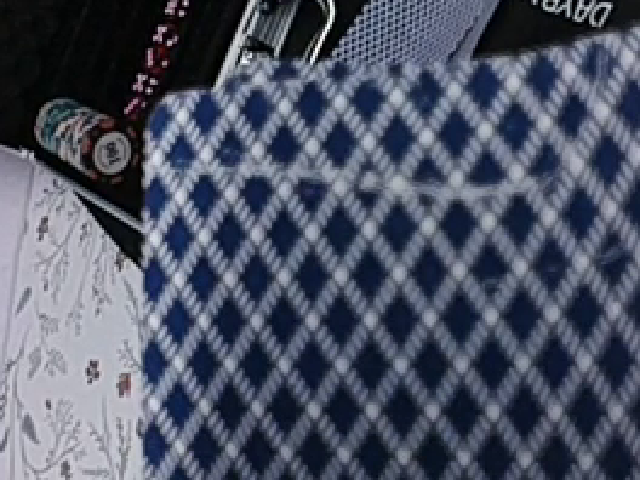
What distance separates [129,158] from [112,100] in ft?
0.177

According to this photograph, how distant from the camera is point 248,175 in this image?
0.199 feet

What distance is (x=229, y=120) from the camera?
0.062 m

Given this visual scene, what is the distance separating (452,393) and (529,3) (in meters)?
0.309

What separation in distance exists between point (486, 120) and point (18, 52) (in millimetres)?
561

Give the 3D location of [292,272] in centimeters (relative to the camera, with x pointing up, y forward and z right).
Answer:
(-0.2, 5.9, -0.2)

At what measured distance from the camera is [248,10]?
1.386ft

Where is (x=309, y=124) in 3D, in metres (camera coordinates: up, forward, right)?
(0.008, 0.059, -0.001)

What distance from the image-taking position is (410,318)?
55mm

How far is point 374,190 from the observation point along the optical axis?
0.187 feet

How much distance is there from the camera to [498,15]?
0.341m

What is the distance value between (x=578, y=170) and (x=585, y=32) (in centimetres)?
28.7

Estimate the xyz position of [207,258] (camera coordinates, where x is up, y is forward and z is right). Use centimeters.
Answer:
(-0.1, 6.2, -0.8)

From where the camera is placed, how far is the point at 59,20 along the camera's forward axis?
56.7 centimetres

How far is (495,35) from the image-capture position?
0.340 m

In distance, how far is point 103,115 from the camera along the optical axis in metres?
0.517

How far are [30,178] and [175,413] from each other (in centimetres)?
62.7
